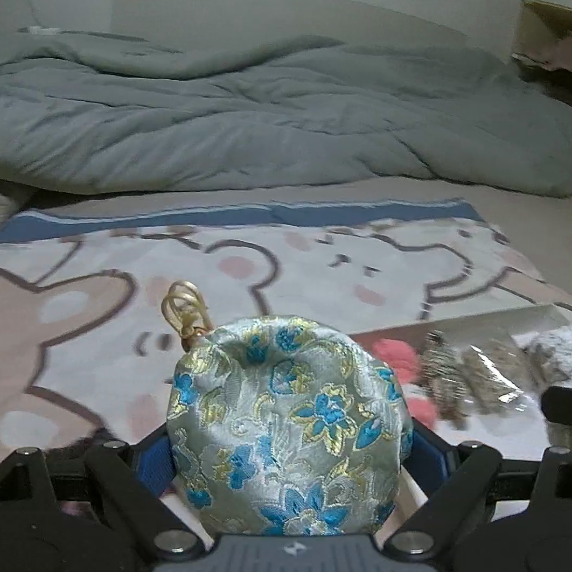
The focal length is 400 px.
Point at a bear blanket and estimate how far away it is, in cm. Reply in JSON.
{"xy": [26, 326], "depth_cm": 39.2}
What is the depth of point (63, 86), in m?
0.602
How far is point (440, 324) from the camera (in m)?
0.412
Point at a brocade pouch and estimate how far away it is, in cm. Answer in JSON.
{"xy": [287, 423], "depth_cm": 12.2}
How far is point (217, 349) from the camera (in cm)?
12.4
